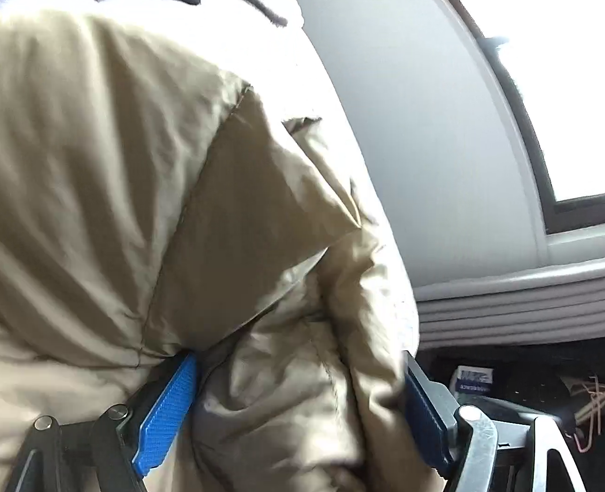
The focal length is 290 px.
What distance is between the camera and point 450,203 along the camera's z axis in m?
0.78

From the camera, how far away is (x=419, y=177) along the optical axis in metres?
0.81

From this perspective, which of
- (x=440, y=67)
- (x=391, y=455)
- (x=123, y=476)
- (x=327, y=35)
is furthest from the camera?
(x=327, y=35)

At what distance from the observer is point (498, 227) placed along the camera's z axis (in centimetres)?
71.2

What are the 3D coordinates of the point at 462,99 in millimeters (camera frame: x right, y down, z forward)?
(466, -444, 675)

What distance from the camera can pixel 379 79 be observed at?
0.79 metres

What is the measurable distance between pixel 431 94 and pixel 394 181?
307mm

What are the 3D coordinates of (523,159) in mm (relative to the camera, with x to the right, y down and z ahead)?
(633, -269, 622)

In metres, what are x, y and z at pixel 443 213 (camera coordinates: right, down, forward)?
(0.425, -0.107, 0.798)

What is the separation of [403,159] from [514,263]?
46.9cm

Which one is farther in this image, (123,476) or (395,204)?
(395,204)

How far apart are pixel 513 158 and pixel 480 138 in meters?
0.11

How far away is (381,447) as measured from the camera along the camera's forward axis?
0.244 feet

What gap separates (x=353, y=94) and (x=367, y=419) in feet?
3.13

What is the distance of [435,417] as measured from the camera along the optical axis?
0.07 meters

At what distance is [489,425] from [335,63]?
3.390ft

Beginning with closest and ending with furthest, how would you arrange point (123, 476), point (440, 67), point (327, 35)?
point (123, 476) < point (440, 67) < point (327, 35)

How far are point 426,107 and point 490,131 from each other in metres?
0.21

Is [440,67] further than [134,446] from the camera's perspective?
Yes

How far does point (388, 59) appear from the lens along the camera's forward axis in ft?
2.46

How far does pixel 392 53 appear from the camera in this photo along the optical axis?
0.74 metres

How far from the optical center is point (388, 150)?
2.751 feet

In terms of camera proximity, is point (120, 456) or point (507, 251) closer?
point (120, 456)
